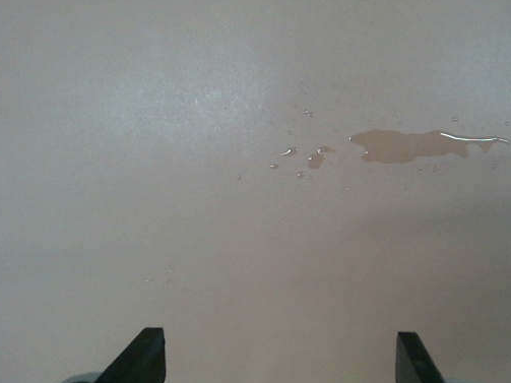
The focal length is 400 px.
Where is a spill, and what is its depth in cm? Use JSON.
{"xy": [425, 142], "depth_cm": 59.8}
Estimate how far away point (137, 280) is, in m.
0.656
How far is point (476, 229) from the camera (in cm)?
62.3
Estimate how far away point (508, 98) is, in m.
0.581
